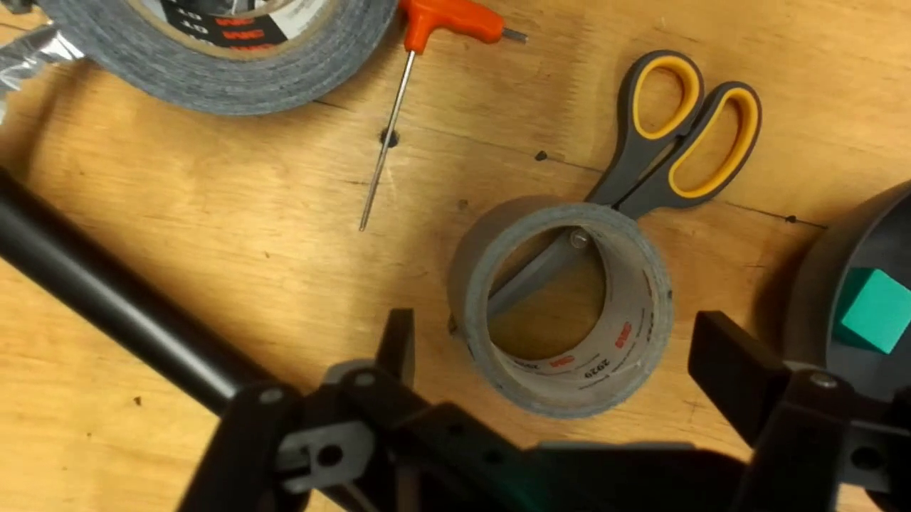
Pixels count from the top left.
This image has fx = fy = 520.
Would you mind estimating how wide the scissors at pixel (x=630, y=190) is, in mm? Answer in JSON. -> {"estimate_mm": 68}
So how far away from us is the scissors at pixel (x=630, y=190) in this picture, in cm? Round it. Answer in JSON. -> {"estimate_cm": 27}
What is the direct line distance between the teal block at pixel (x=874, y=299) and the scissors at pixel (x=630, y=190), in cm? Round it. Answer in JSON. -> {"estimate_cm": 14}
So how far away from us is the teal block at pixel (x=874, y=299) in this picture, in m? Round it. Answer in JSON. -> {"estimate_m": 0.27}
